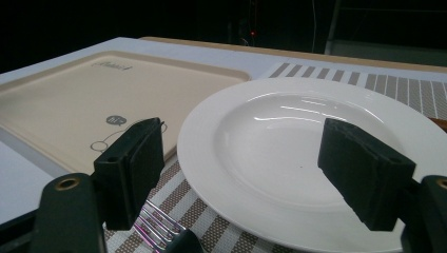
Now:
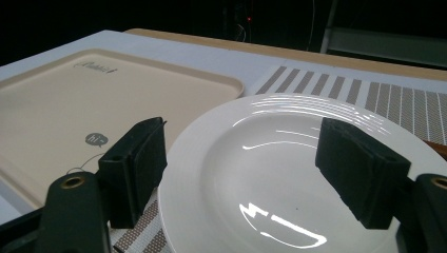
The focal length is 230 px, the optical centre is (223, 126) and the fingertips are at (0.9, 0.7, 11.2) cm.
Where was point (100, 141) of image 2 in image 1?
[120, 121]
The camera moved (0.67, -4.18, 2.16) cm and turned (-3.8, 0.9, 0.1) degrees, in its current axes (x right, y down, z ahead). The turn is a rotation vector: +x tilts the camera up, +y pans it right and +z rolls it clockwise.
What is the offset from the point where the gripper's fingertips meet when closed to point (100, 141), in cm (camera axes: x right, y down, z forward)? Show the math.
Same point in image 1: (120, 121)
Lens distortion: small
Corrected for the turn = (120, 121) rotated by (3.8, -0.9, -0.1) degrees = (115, 106)
Shift in y = 106 − 141 = -35 px
Pixels from centre = 106 − 126 = -20 px
Depth = (focal length × move down − pixels from centre × move ahead) ÷ shift = (230 × (-4.18) − (-20) × 2.16) ÷ (-35) = (-961.4 − (-43.2)) ÷ (-35) = -918.2 ÷ (-35) = 26.2 cm
Right of the camera = (x − centre x) × depth ÷ focal length = (100 − 223) × 26.2 ÷ 230 = -14.0 cm
Down from the camera = (y − centre y) × depth ÷ focal length = (141 − 126) × 26.2 ÷ 230 = 1.7 cm
Offset = (right, down, depth) − fingertips = (-14.0, 1.7, 26.2) − (0.9, 0.7, 11.2) = (-14.9, 1.0, 15.0) cm
If I closed now, would that point be between the fingertips? no
